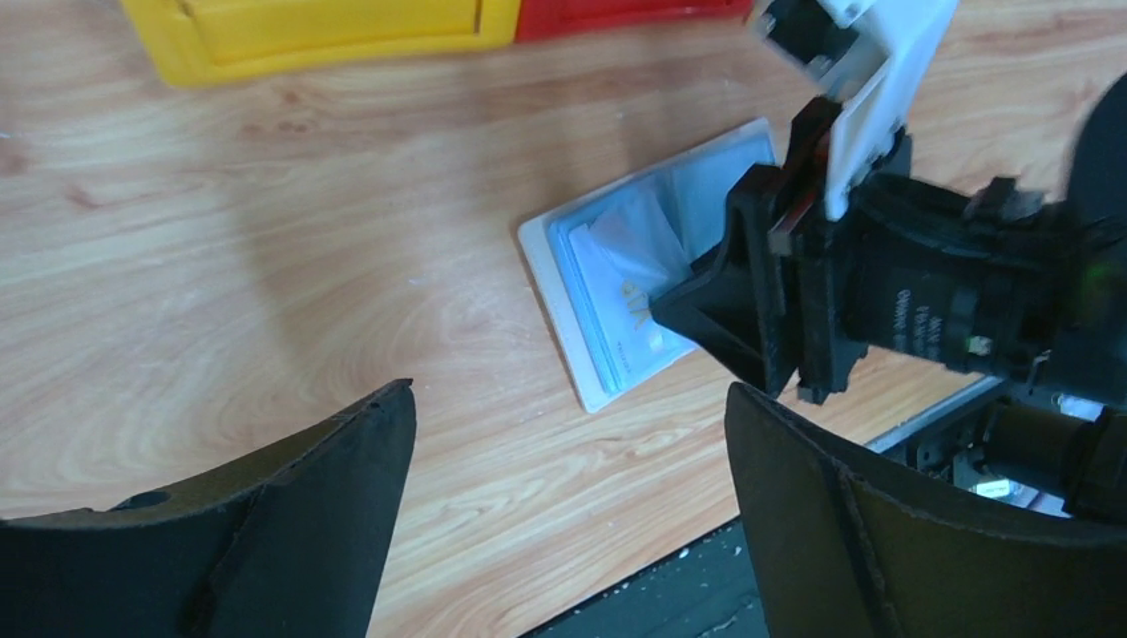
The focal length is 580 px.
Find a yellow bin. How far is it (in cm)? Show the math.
Location: (217, 40)
Endpoints: (144, 43), (509, 43)
Apparent size = 509 − 144 = 365 px
Actual size ≈ 11.7 cm
Depth = focal length × actual size / apparent size = 580 × 11.7 / 365 = 18.6 cm
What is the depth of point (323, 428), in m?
0.106
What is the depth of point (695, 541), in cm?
35.4
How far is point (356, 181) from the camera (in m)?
0.232
